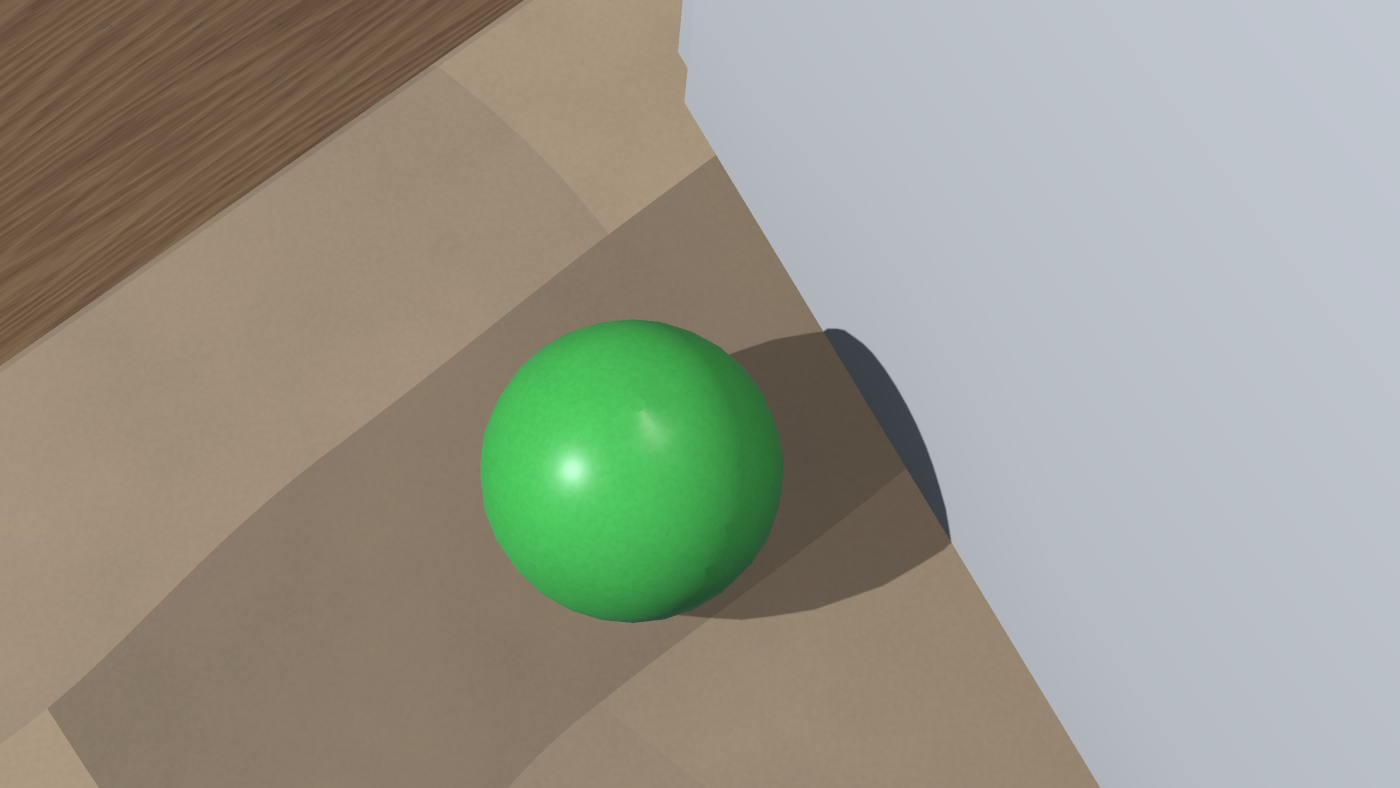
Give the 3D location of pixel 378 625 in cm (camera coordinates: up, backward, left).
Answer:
(-3.4, -42.6, 4.7)

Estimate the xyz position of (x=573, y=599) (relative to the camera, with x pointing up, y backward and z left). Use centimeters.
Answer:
(-2.8, -40.6, 1.8)

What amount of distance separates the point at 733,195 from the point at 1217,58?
171 mm

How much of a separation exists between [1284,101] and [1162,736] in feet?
0.415

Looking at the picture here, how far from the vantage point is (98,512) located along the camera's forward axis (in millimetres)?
431

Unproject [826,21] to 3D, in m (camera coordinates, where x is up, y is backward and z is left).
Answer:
(0.050, -0.394, -0.017)

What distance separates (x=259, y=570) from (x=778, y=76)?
0.104 metres

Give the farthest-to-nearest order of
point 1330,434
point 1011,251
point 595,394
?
point 595,394 → point 1011,251 → point 1330,434

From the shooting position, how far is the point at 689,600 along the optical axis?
1.335 ft

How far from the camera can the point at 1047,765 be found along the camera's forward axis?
422 mm

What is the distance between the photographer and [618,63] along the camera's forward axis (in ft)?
1.543

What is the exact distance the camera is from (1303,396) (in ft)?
1.017

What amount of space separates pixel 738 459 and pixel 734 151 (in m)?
0.072

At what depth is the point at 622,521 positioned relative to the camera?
39.5 centimetres

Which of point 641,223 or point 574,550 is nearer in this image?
point 574,550

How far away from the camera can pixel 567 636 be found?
42.7cm

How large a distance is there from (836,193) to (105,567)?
11.9 centimetres

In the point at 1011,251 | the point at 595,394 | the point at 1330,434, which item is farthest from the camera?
the point at 595,394

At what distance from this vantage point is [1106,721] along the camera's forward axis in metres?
0.407

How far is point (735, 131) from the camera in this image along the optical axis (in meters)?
0.450

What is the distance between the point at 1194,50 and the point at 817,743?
152 mm

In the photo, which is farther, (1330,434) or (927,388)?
(927,388)

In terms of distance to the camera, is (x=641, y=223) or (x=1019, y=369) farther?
(x=641, y=223)
